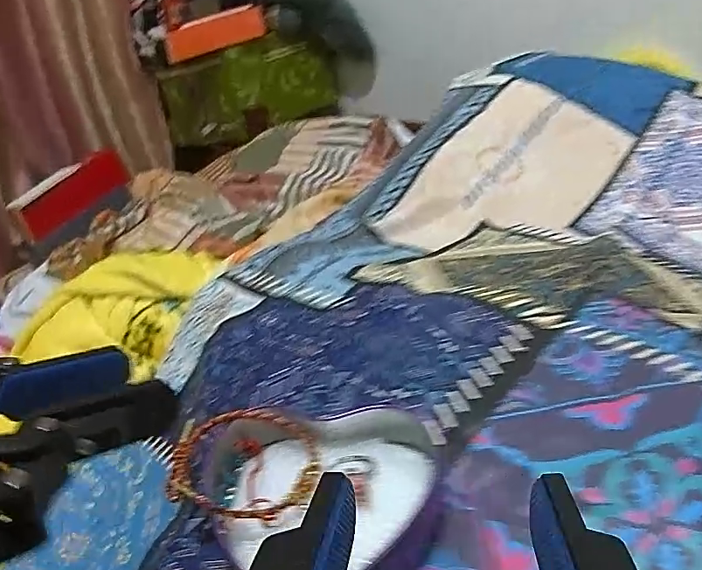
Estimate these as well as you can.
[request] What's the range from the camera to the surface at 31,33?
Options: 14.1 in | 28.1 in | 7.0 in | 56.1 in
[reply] 56.1 in
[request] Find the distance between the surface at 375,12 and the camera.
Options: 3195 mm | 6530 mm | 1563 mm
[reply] 1563 mm
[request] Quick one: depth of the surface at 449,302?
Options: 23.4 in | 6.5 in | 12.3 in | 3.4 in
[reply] 12.3 in
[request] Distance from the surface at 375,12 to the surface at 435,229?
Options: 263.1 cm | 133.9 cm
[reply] 133.9 cm
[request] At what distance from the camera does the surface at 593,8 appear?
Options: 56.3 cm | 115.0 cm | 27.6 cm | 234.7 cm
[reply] 115.0 cm
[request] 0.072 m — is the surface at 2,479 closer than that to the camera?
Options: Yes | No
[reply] No
